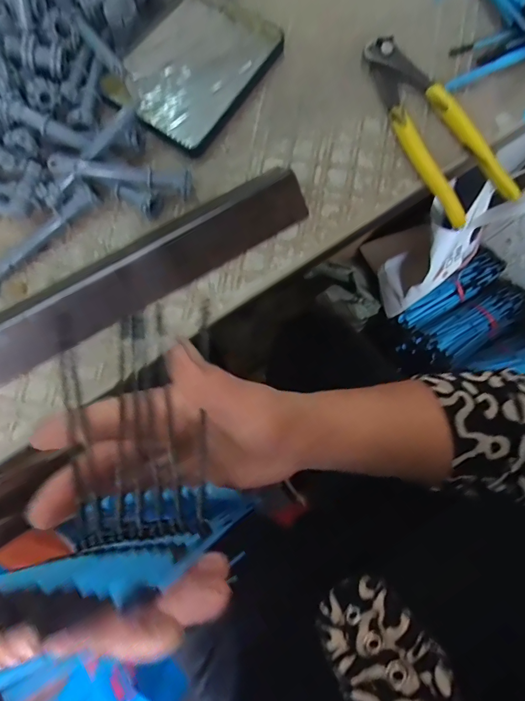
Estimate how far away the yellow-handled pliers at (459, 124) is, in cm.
31.4
